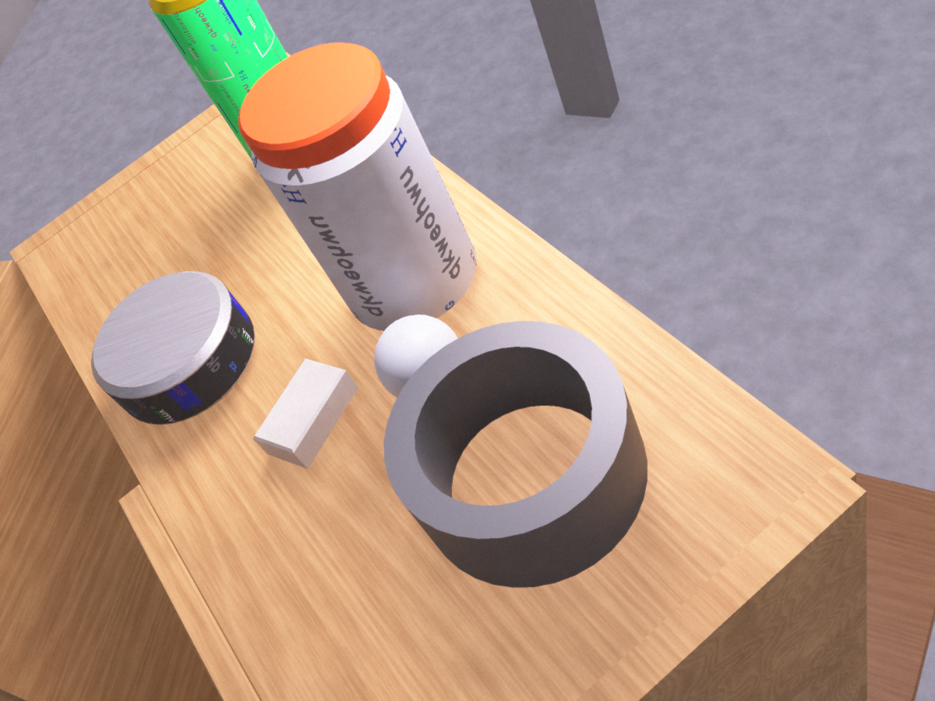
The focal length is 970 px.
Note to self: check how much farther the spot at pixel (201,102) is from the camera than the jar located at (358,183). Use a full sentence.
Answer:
The spot at pixel (201,102) is more remote from the camera than the jar located at (358,183) by 3.236 m.
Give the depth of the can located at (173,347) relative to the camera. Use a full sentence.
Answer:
The range from the camera to the can located at (173,347) is 0.508 m.
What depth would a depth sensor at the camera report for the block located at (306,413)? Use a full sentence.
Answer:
The estimated depth of the block located at (306,413) from the camera is 0.474 m.
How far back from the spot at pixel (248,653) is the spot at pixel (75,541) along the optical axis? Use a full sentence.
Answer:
Compared with the spot at pixel (248,653), the spot at pixel (75,541) is farther from the lens by 0.281 m.
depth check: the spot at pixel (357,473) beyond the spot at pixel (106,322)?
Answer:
No
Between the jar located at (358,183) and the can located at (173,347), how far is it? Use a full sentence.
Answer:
The vector from the can located at (173,347) to the jar located at (358,183) has a length of 0.153 m.
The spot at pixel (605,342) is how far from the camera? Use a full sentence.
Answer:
The depth of the spot at pixel (605,342) is 0.465 m.
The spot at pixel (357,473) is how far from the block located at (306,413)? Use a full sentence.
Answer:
The vector from the block located at (306,413) to the spot at pixel (357,473) has a length of 0.039 m.
